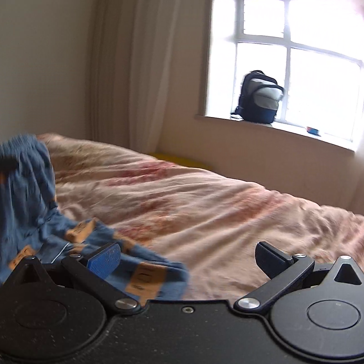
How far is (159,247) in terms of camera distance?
0.298m

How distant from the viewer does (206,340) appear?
4.1 cm

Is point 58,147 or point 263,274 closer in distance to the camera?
point 263,274

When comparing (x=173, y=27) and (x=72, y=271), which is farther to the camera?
(x=173, y=27)

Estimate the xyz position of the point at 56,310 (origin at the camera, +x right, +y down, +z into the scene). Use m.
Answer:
(-0.038, 0.038, 0.046)

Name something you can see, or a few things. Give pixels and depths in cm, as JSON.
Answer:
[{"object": "dark backpack", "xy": [260, 98], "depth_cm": 143.9}, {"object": "windowsill", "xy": [283, 127], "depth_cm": 149.6}, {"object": "pink floral cover", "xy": [213, 207], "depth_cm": 38.1}]

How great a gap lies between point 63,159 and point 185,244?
1.432 feet

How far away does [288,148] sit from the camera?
137.5 cm

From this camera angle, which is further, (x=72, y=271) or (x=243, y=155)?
(x=243, y=155)

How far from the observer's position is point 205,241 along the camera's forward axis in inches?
12.23

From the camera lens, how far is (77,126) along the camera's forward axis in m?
2.051

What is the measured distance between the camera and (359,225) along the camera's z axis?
1.030ft

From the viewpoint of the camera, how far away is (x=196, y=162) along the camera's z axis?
175.7cm

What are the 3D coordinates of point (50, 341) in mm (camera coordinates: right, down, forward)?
(-34, 40, 33)

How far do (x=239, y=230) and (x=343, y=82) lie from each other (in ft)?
7.344

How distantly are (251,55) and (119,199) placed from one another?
222.9 cm

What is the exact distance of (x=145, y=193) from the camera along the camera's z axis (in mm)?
409

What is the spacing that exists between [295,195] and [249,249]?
4.459 feet
